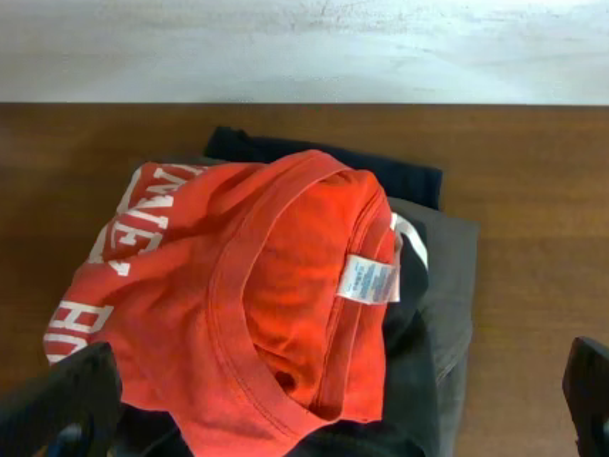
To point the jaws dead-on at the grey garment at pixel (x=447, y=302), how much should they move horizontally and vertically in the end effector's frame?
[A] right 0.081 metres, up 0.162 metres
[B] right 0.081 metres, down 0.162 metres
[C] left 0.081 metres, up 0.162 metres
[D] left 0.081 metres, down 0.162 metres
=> B
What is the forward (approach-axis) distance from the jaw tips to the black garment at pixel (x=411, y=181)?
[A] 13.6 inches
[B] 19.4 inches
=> A
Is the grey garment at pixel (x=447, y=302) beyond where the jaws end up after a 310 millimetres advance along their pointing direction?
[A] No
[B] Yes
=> A
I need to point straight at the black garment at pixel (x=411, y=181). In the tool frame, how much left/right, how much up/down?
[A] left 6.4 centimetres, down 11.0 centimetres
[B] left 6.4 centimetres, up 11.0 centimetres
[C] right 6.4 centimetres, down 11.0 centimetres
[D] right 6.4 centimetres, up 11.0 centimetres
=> C
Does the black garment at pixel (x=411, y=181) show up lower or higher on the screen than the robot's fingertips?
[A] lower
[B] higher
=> B
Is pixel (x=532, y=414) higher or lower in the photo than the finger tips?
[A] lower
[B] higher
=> A
